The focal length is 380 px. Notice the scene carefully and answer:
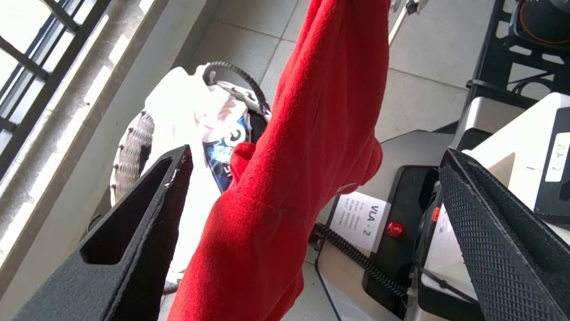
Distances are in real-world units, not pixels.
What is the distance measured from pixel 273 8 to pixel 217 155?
2.355ft

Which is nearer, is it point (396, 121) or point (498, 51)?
point (498, 51)

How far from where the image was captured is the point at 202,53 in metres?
1.206

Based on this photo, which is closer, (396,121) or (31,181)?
(31,181)

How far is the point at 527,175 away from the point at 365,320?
473 mm

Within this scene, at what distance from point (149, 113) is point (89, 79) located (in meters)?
0.251

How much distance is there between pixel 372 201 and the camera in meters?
0.747

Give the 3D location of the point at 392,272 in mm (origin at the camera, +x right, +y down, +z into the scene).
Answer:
(205, 213, 702)

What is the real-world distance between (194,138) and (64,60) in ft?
1.262

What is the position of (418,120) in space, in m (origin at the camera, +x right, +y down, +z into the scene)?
(0.380, -0.114, 1.067)

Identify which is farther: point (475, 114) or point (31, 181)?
point (31, 181)

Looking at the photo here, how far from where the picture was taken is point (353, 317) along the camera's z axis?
0.690 metres

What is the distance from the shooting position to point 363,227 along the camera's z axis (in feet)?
2.396

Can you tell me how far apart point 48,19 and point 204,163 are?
53.3 cm

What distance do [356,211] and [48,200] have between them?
2.171ft

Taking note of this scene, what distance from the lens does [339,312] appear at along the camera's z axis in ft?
2.285

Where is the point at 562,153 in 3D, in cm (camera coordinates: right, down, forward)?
(21.1, -0.5, 28.3)

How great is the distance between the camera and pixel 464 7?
1183mm

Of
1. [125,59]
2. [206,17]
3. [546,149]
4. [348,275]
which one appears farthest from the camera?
[206,17]

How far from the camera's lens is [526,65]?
57.2cm

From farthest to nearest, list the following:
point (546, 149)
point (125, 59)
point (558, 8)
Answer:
1. point (125, 59)
2. point (558, 8)
3. point (546, 149)

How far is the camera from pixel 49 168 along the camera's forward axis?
2.663 ft

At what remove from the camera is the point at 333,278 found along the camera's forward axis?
710 millimetres
